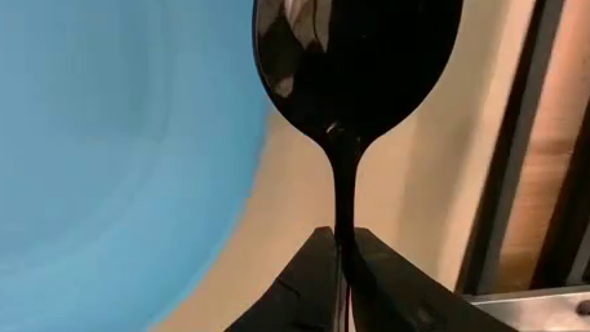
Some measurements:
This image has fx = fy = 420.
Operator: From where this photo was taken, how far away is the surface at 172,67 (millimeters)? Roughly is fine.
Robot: The surface at 172,67 lies at roughly 164 millimeters from the camera.
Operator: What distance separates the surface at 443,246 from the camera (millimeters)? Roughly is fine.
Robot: The z-distance from the camera to the surface at 443,246 is 203 millimeters.
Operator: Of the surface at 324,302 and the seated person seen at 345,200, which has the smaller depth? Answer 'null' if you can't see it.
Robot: null
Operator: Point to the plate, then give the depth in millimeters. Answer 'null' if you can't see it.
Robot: 57,144, 172 millimeters
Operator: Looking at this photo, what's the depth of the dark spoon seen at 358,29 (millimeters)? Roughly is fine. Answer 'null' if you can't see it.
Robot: In camera coordinates, the dark spoon seen at 358,29 has a depth of 96 millimeters.
